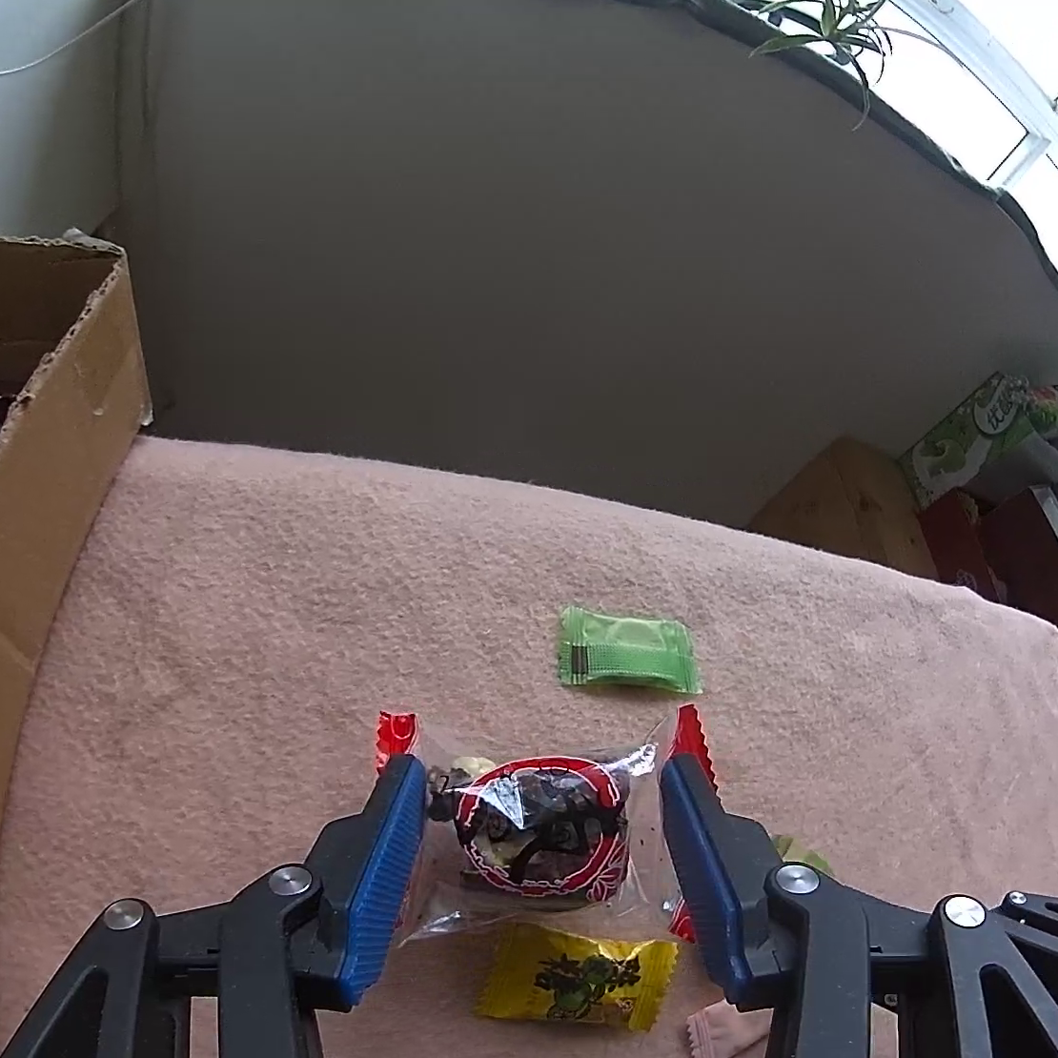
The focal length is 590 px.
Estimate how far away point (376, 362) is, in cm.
62.6
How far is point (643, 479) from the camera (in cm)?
86.6
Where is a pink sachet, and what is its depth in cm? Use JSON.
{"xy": [722, 1032], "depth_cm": 13.7}
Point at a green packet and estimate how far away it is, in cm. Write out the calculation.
Position in the image: (629, 651)
Endpoints: (628, 686), (633, 616)
Size in the image = √((633 - 628)² + (686 - 616)²) = 70 px
Real size ≈ 2.2 cm
Distance = focal length · real size / size in the image = 590 · 2.2 / 70 = 18.5 cm
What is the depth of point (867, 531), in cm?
71.2
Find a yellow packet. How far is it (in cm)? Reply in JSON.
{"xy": [575, 975], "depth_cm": 12.8}
